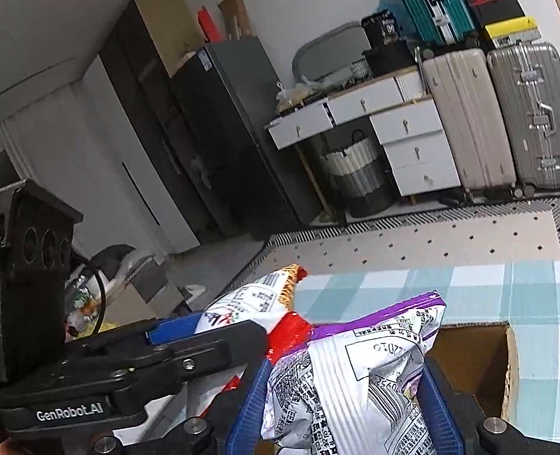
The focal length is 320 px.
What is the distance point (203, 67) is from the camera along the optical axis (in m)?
2.149

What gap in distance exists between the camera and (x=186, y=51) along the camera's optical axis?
247.5cm

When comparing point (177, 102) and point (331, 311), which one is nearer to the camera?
point (331, 311)

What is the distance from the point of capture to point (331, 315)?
1.756 ft

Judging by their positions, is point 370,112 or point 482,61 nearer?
point 482,61

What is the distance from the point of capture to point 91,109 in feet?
10.552

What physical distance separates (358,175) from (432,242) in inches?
28.26

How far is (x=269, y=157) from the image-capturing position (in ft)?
7.604

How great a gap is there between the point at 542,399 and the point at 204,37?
309.2cm

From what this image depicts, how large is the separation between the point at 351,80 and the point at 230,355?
2047mm

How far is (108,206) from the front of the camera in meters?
3.409

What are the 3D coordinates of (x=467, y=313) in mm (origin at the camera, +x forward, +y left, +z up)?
(373, -252, -111)

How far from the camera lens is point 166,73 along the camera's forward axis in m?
2.555

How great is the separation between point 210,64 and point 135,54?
120.0 cm

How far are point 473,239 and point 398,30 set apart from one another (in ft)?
4.027

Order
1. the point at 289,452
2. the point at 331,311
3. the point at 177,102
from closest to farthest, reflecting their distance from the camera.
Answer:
the point at 289,452 → the point at 331,311 → the point at 177,102

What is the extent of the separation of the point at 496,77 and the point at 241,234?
98.64 inches

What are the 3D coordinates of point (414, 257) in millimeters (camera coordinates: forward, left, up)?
(1483, -656, -136)

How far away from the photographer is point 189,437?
0.229 feet

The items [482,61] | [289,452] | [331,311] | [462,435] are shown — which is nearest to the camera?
[462,435]

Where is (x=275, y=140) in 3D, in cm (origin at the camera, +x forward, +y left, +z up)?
(222.1, 5.1, 61.2)

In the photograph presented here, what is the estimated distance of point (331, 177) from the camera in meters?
2.241

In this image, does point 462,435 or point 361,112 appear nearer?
point 462,435
